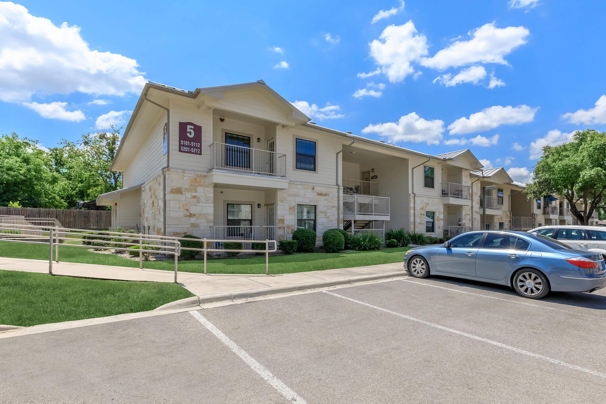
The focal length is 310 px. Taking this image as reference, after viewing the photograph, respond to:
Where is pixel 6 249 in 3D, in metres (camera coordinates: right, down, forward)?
(-10.61, 1.69, 11.12)

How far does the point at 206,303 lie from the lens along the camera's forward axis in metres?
5.97

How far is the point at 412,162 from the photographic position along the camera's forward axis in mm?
21297

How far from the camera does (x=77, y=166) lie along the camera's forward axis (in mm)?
39219

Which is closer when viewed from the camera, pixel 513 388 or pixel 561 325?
pixel 513 388

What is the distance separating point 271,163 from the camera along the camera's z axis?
15.2 m

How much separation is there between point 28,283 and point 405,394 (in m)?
6.88

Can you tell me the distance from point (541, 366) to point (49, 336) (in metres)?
6.25

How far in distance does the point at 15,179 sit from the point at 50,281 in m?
31.6

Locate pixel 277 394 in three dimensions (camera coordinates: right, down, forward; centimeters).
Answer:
(-24, 182, 294)

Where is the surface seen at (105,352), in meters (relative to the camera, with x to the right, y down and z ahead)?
(-2.44, 1.85, 3.83)

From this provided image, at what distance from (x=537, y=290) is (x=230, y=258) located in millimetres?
9692

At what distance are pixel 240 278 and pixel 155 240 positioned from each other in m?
2.68

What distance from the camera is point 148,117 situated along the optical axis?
14484 mm

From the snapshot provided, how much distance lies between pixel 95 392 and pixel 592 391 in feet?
15.7

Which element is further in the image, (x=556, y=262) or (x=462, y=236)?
(x=462, y=236)

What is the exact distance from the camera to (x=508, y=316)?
5.41m

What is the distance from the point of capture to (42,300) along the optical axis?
531 cm

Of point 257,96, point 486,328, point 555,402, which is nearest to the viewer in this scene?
point 555,402

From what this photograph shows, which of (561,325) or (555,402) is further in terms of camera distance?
(561,325)

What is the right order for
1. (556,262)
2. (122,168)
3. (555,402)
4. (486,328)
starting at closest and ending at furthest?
(555,402) → (486,328) → (556,262) → (122,168)

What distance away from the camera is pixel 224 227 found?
526 inches

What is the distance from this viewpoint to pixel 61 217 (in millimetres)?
24359
